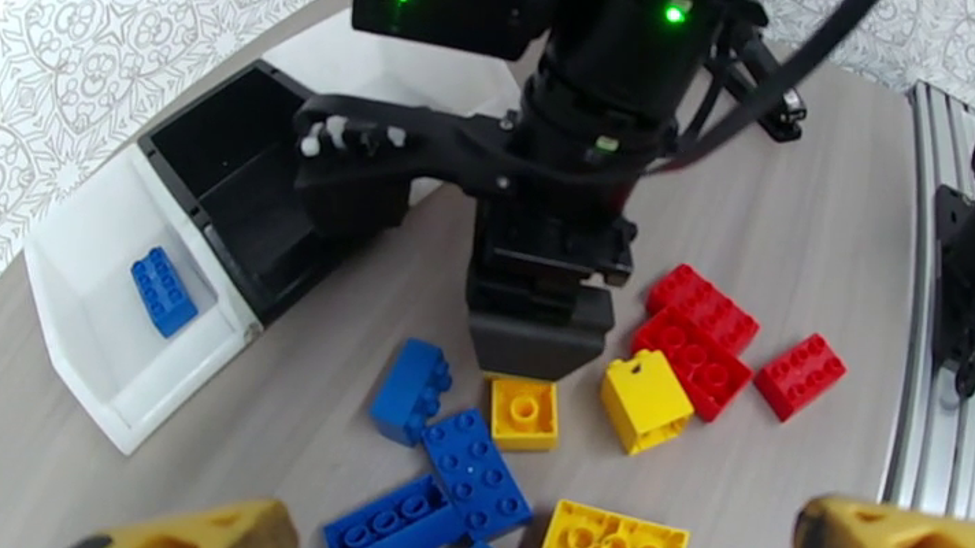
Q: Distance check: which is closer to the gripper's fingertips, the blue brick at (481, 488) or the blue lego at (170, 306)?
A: blue brick
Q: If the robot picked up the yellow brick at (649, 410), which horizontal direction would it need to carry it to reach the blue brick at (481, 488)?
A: left
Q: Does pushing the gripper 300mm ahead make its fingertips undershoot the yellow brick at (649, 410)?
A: no
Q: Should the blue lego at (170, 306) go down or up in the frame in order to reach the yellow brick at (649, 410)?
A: down
